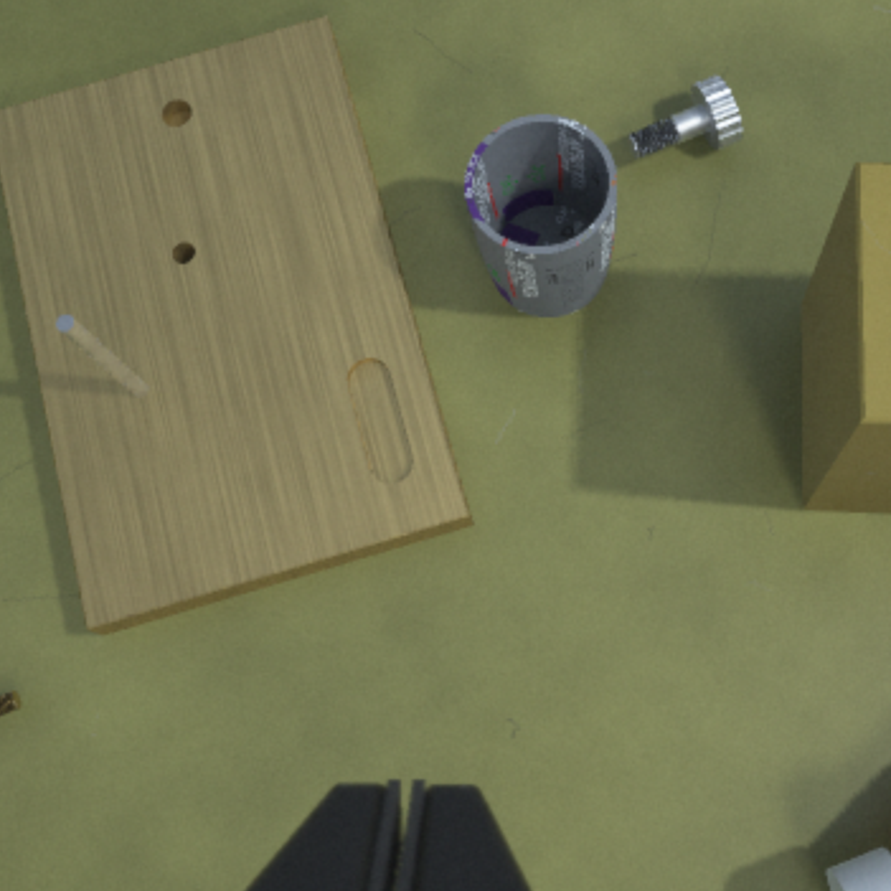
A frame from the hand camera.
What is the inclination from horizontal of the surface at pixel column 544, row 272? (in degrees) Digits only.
89

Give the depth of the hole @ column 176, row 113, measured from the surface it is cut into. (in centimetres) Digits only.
0.7

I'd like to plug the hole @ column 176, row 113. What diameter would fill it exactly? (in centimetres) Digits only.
0.8

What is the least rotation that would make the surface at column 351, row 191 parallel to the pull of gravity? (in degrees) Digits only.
90

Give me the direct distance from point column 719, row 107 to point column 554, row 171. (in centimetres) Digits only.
4.8

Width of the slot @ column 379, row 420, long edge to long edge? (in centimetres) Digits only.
1.1

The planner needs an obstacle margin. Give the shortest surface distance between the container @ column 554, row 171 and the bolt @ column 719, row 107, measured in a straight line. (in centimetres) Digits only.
1.8

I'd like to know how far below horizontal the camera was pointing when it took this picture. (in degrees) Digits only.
74

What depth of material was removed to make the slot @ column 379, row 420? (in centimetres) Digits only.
0.3

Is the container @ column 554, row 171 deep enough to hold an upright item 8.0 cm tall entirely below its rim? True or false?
false

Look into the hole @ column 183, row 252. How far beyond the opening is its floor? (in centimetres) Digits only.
0.9

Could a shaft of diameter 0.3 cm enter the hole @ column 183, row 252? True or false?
true

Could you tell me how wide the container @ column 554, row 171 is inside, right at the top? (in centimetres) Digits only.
3.3

